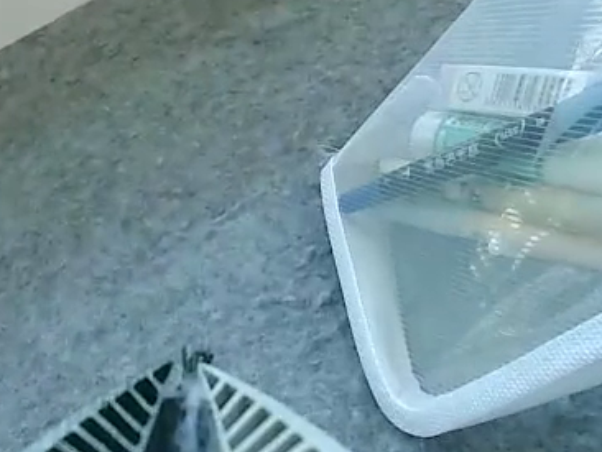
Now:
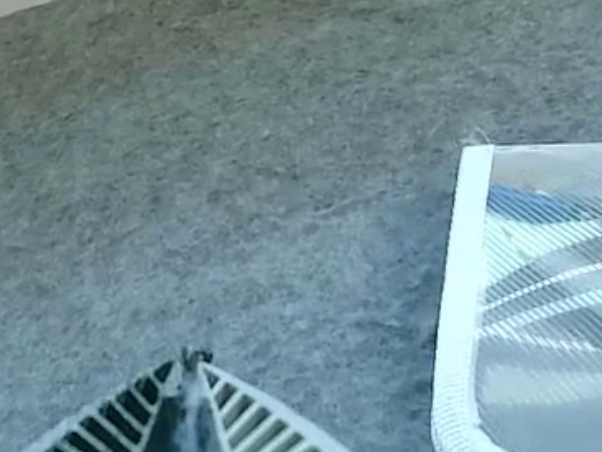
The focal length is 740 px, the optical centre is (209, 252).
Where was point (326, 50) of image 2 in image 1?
[199, 79]
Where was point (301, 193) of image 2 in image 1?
[198, 206]
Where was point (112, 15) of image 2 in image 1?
[8, 80]
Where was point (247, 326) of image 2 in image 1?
[173, 326]
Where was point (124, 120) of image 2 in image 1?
[37, 173]
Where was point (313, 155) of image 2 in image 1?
[203, 172]
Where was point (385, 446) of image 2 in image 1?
[299, 397]
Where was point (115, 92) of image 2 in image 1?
[25, 149]
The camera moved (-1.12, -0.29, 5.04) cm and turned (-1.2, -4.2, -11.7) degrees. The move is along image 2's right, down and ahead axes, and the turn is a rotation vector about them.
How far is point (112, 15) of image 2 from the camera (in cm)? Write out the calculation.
Match in image 1: (8, 80)
Lens distortion: small
Corrected for the turn = (8, 80) rotated by (1.2, 4.2, 11.7) degrees = (104, 35)
Disparity in y = 35 - 15 = 20 px
Pixels from centre = 35 - 252 = -217 px
Depth = (focal length × move down - pixels from centre × move ahead) / disparity = (740 × (-0.29) - (-217) × 5.04) / 20 = (-214.6 - (-1093.68)) / 20 = 879.08 / 20 = 44.0 cm
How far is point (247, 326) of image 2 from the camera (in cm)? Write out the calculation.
Match in image 1: (173, 326)
Lens distortion: small
Corrected for the turn = (173, 326) rotated by (1.2, 4.2, 11.7) degrees = (214, 307)
Disparity in x = 214 - 247 = -33 px
Pixels from centre = 214 - 209 = 5 px
Depth = (focal length × move right - pixels from centre × move ahead) / disparity = (740 × (-1.12) - 5 × 5.04) / (-33) = (-828.8 - 25.2) / (-33) = -854 / (-33) = 25.9 cm
